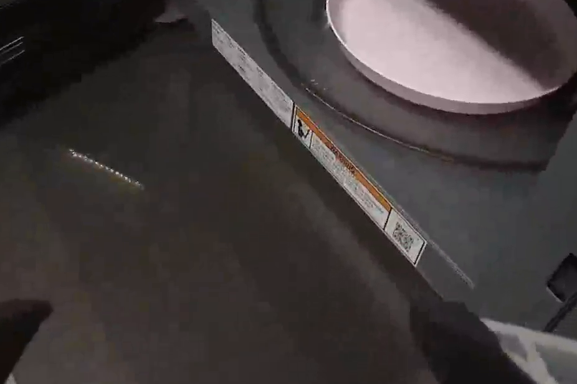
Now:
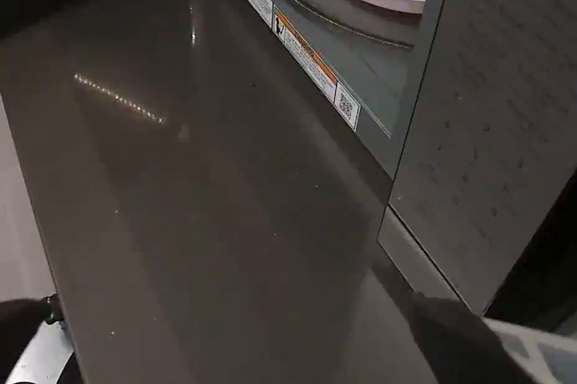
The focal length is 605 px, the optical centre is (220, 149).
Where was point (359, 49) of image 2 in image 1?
[409, 164]
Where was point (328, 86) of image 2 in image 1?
[377, 211]
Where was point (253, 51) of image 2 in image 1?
[269, 156]
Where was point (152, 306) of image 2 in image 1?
out of view
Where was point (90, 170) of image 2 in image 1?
[89, 339]
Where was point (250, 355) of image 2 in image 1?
out of view
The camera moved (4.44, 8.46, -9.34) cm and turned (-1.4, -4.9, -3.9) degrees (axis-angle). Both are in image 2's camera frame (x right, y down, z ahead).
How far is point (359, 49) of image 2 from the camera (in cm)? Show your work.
Same point in image 1: (409, 164)
Lens distortion: small
With the camera's turn undone = (409, 164) rotated by (1.4, 4.9, 3.9) degrees = (466, 164)
Parallax in y = 164 - 49 = 115 px
Pixels from centre = 164 - 149 = 15 px
Depth = (focal length · move down - pixels from centre · move ahead) / parallax = (605 · 8.46 - 15 · (-9.34)) / 115 = (5118.3 - (-140.1)) / 115 = 5258.4 / 115 = 45.7 cm
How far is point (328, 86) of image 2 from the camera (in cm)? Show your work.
Same point in image 1: (377, 211)
Lens distortion: small
With the camera's turn undone = (377, 211) rotated by (1.4, 4.9, 3.9) degrees = (429, 210)
Parallax in y = 210 - 86 = 124 px
Pixels from centre = 210 - 149 = 61 px
Depth = (focal length · move down - pixels from centre · move ahead) / parallax = (605 · 8.46 - 61 · (-9.34)) / 124 = (5118.3 - (-569.74)) / 124 = 5688.04 / 124 = 45.9 cm
